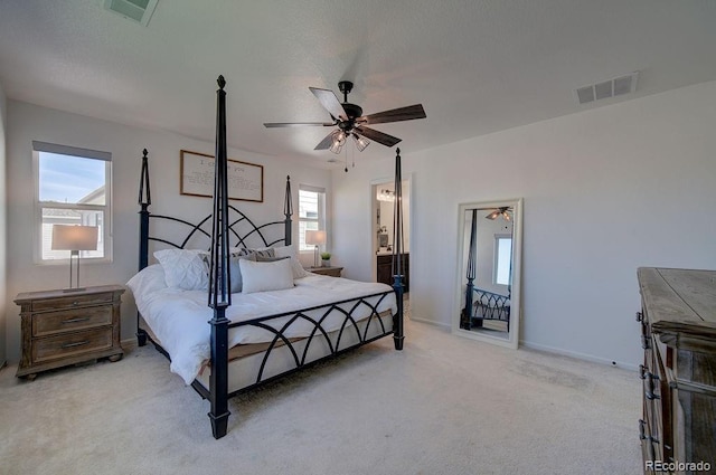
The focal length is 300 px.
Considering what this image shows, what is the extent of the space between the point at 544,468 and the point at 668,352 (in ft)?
4.59

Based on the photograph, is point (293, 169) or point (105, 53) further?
point (293, 169)

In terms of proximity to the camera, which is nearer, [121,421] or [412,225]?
[121,421]

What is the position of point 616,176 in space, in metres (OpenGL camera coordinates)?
(2.54, 0.60, -2.96)

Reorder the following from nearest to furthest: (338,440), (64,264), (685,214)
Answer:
1. (338,440)
2. (685,214)
3. (64,264)

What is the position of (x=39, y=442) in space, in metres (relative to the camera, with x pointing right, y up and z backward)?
(-1.92, -1.24, -1.83)

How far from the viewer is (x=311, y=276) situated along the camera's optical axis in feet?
13.4

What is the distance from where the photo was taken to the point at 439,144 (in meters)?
4.27

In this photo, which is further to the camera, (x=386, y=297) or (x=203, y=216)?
(x=203, y=216)

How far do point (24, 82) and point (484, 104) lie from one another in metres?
4.08

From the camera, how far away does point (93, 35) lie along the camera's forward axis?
1.95m

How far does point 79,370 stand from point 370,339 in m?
2.73

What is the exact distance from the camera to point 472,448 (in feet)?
5.94

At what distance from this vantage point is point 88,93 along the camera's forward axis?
2742mm

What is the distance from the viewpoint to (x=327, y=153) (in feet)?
15.3

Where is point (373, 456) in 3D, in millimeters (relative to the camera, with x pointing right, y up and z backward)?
(87, -1264, -1743)

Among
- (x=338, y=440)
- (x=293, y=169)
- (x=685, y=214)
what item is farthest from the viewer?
(x=293, y=169)

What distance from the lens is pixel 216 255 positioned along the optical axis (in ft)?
6.57

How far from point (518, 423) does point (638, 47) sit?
268 cm

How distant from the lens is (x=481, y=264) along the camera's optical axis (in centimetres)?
388

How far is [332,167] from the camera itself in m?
5.55

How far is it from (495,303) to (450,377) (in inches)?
55.8

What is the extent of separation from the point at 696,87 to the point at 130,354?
5.87m
